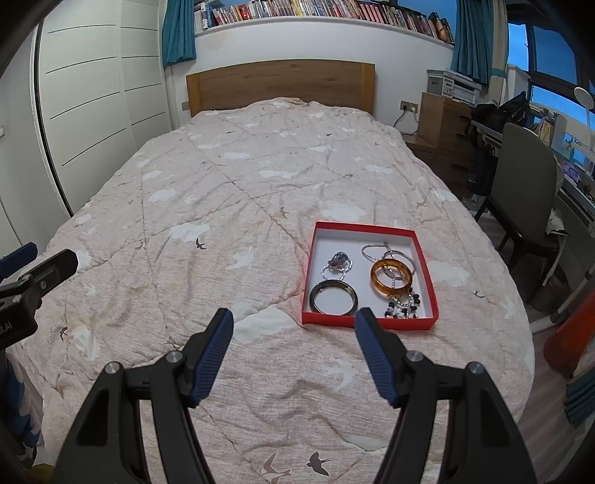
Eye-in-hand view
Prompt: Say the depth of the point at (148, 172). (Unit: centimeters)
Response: Approx. 80.0 centimeters

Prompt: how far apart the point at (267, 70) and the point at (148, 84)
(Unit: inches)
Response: Approx. 40.1 inches

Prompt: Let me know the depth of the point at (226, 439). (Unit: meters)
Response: Approx. 0.197 meters

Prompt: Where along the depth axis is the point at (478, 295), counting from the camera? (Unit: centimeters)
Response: Approx. 31.1 centimeters

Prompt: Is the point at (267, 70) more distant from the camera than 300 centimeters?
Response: No

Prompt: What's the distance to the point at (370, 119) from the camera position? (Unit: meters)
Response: Approx. 1.178 meters

